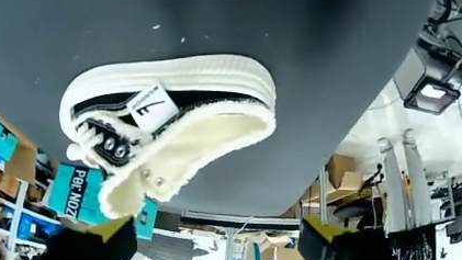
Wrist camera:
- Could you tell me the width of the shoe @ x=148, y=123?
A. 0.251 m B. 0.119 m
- B.
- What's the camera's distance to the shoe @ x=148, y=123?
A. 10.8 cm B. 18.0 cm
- B.
